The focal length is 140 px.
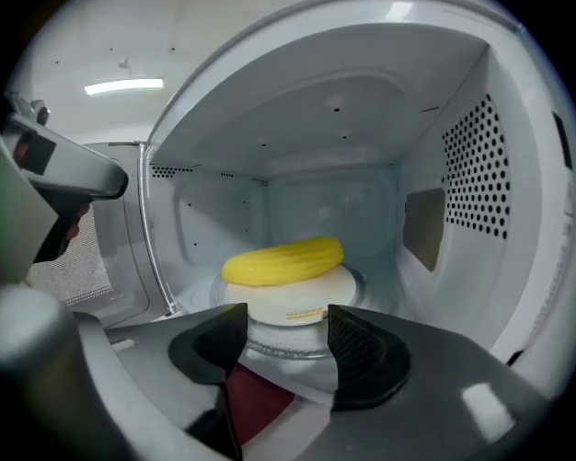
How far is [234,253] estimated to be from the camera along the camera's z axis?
262mm

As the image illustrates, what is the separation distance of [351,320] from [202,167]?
0.819 ft

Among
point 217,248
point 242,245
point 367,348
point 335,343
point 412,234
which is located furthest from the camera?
point 242,245

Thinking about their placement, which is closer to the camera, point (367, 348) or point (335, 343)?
point (367, 348)

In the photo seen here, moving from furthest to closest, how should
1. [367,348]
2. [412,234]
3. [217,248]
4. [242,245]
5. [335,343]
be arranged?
[242,245]
[217,248]
[412,234]
[335,343]
[367,348]

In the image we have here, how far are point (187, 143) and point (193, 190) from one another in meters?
0.090

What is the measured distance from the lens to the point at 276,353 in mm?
90

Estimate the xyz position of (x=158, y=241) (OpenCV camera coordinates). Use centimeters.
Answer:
(-16.6, 1.3, 14.0)

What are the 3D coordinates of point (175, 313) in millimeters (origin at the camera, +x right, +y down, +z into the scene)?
(-172, 125, 157)

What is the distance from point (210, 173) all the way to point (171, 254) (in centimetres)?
13.8

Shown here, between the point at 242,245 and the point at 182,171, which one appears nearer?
the point at 182,171

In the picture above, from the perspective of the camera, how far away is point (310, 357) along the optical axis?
8.5 cm

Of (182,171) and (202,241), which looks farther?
(202,241)

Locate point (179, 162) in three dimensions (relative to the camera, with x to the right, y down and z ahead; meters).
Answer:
(-0.137, -0.088, 0.141)

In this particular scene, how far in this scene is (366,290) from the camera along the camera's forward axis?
14.8cm

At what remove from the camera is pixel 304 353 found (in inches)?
3.46

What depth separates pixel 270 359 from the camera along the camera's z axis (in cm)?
8.7

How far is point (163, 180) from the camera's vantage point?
13.9 cm

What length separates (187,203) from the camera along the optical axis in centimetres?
17.4

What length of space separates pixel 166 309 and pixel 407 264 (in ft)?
1.103

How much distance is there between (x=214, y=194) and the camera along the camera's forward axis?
0.711 ft

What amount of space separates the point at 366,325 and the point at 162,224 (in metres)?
0.227

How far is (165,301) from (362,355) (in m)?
0.238
